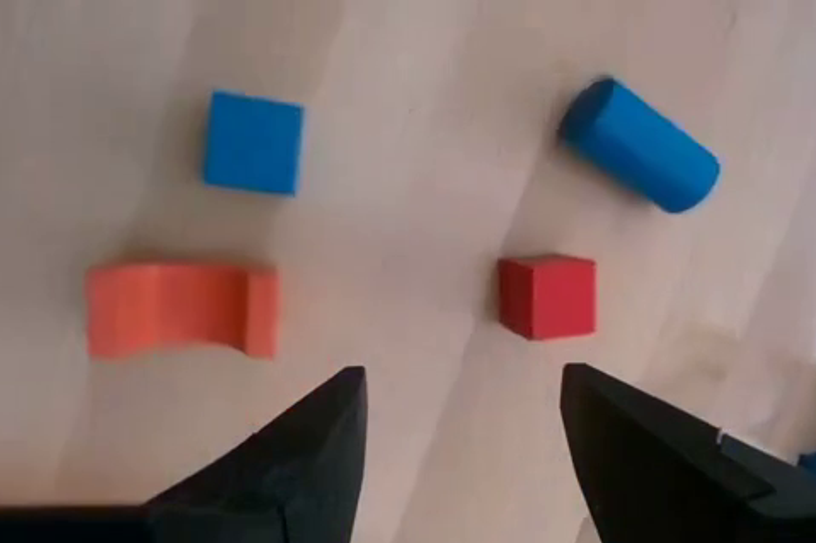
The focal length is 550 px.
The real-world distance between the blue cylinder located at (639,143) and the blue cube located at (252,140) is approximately 14.8 centimetres.
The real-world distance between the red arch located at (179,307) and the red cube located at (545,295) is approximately 13.7 centimetres.
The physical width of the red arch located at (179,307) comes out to 3.1 centimetres.
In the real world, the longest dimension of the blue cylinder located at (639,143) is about 6.9 centimetres.
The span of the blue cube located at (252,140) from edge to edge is 3.1 centimetres.
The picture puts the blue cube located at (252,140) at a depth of 18.1 centimetres.
